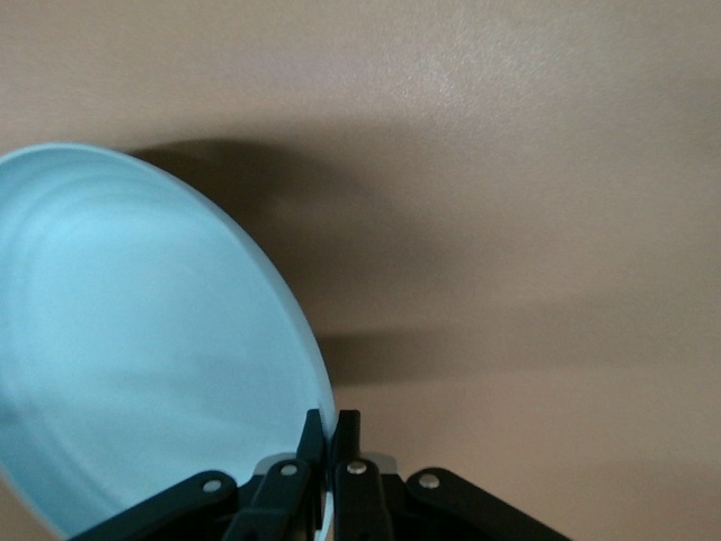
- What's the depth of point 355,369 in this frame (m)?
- Around 0.216 m.
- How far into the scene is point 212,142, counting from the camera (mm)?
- 183 mm from the camera.
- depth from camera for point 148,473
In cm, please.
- 20.6 cm or so.
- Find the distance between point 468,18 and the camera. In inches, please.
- Depth: 6.5 in.
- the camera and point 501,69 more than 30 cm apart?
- no
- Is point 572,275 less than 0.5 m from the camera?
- yes
